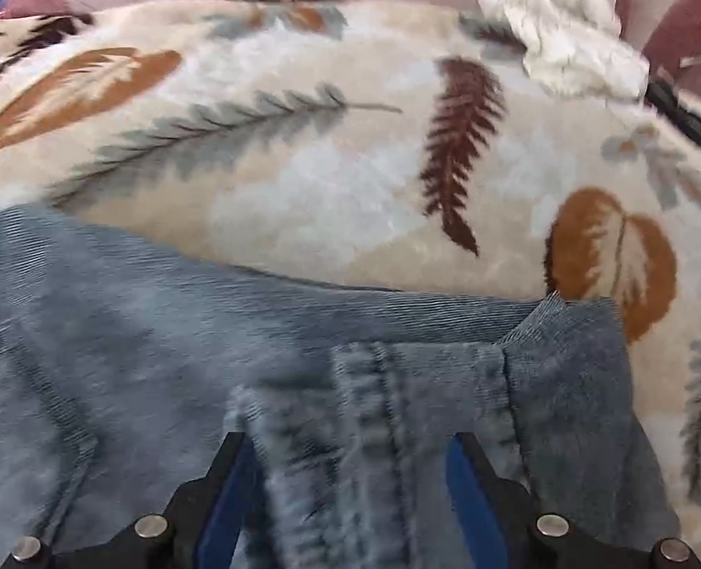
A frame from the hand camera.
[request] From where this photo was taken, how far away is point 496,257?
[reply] 225mm.
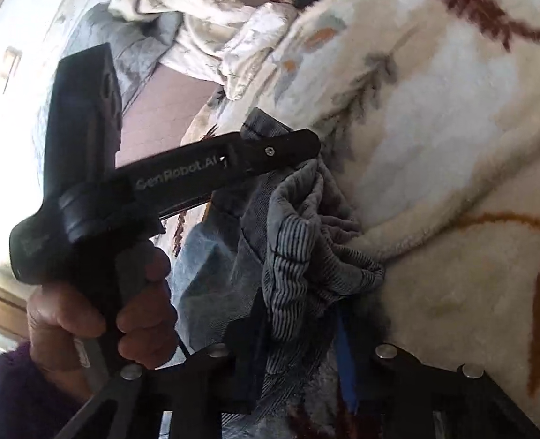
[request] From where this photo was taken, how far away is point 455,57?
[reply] 115mm.
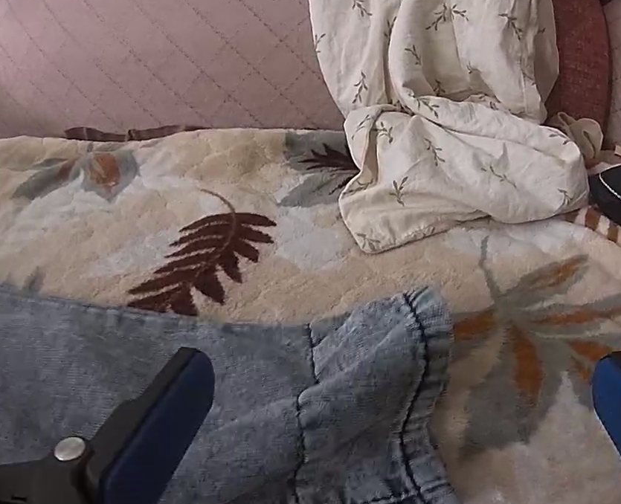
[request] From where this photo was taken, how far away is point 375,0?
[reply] 332mm.
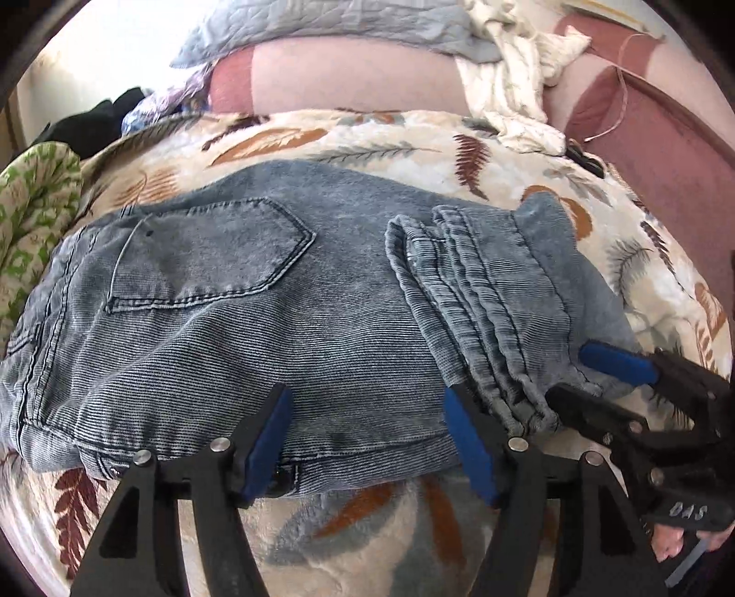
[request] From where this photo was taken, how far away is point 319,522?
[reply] 95mm.
